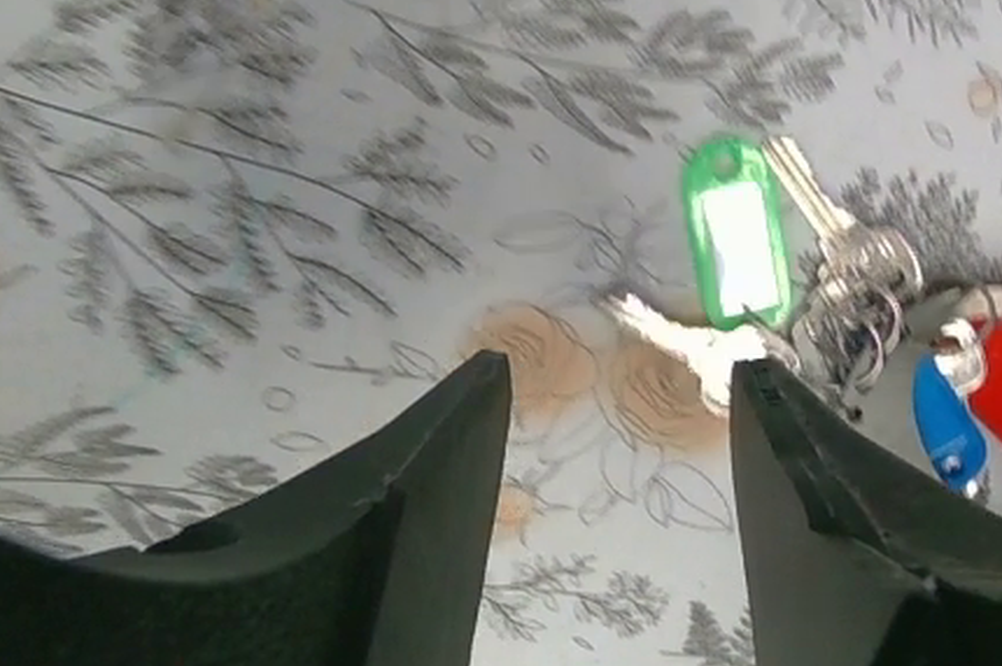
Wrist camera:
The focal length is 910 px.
Going by the picture, should the blue tag at pixel [947, 427] be shifted right or left to make it more off-centre?
Right
Which arrow key, left or right, moves a cursor on this image from the green-tagged key at pixel [730, 234] toward the blue tag at pixel [947, 427]?
Right
If the image were rotated 180 degrees, which side would the green-tagged key at pixel [730, 234] be on, left or right?
Left
